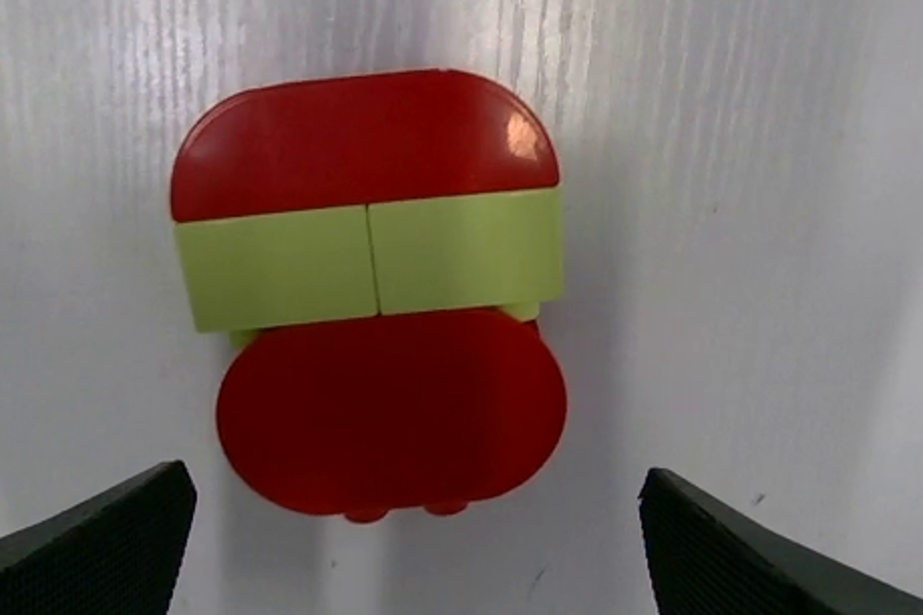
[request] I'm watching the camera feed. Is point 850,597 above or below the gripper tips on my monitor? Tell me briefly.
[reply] Point 850,597 appears below the gripper tips in the picture.
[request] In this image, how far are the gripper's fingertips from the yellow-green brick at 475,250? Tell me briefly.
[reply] The yellow-green brick at 475,250 sits 4.6 centimetres from the gripper's fingertips.
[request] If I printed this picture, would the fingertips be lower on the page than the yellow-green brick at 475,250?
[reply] Yes.
